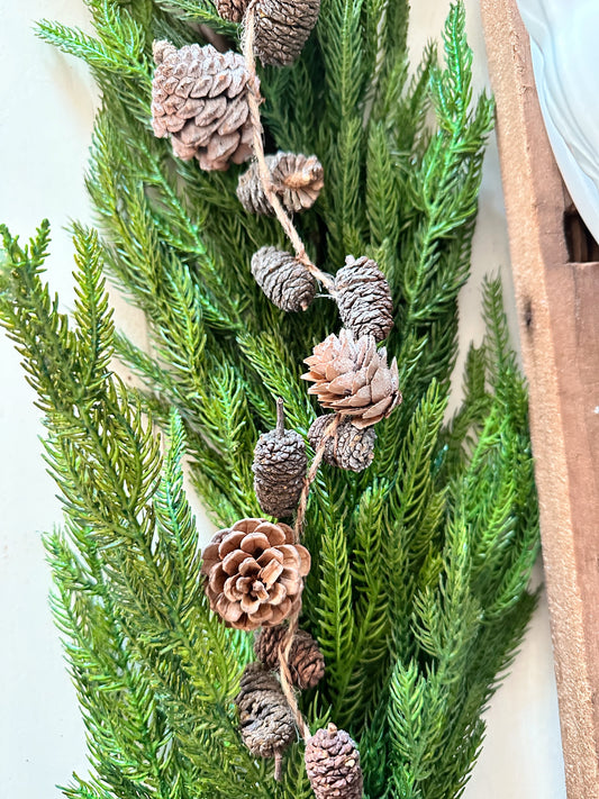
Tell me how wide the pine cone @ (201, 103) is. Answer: 4.2 centimeters
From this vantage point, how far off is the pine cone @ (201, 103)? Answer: 44.3 centimeters
